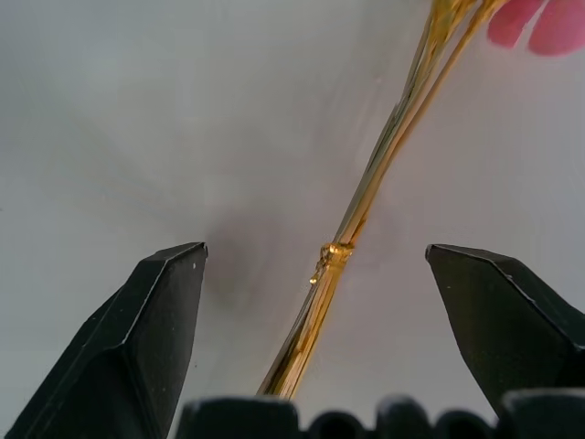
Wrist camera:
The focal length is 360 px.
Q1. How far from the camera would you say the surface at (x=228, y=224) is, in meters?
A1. 0.120 meters

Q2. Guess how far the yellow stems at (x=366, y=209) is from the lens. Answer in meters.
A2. 0.119 meters

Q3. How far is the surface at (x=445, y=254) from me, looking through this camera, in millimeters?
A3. 95 millimeters

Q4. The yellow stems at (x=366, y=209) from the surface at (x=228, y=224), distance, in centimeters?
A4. 4.6 centimeters

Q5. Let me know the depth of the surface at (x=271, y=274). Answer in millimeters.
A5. 119 millimeters

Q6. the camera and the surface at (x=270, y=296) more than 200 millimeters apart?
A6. nope

